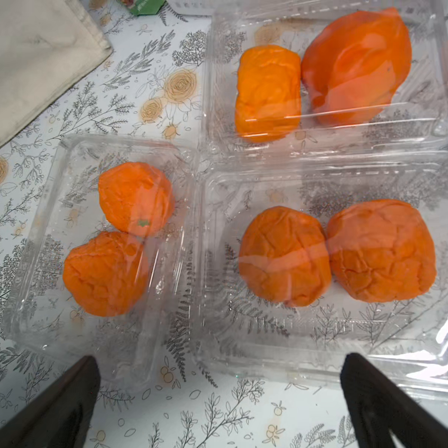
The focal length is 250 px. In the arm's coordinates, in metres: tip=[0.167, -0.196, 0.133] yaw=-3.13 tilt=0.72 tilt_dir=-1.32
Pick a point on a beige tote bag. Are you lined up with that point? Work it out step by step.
Beige tote bag: pixel (30, 58)
Going straight down, the gripper lands at: (247, 320)
Offset right in the image ≈ -0.231 m
Offset up in the image ≈ 0.259 m
Image right, in the arm's axes = (cos(yaw), sin(yaw)) = (cos(-3.13), sin(-3.13)) = (-1.000, -0.012)
Image up, in the arm's axes = (-sin(yaw), cos(yaw)) = (0.012, -1.000)
Move = offset right × image right + offset up × image up = -0.231 × (-1.000, -0.012) + 0.259 × (0.012, -1.000) = (0.234, -0.256) m
Target = tip + move = (0.167, -0.196) + (0.234, -0.256) = (0.401, -0.452) m
Length of the move = √(0.234² + (-0.256)²) = 0.347 m
Lined up (within 0.02 m)? 0.347 ≥ 0.02, so no
